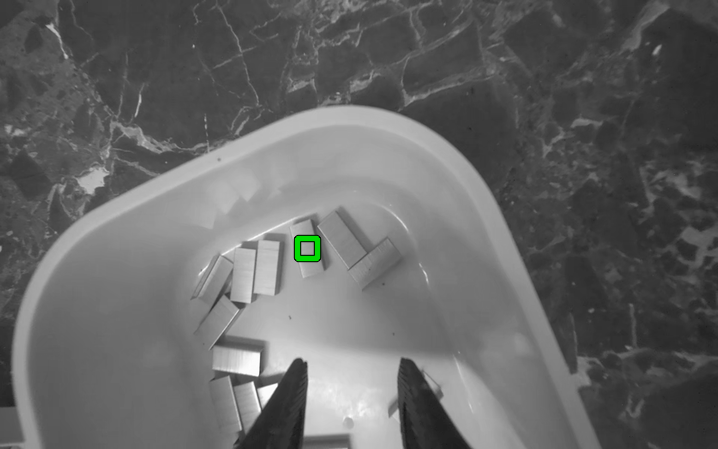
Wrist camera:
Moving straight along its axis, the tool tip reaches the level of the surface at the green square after 2 inches.
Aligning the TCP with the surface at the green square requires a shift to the left.
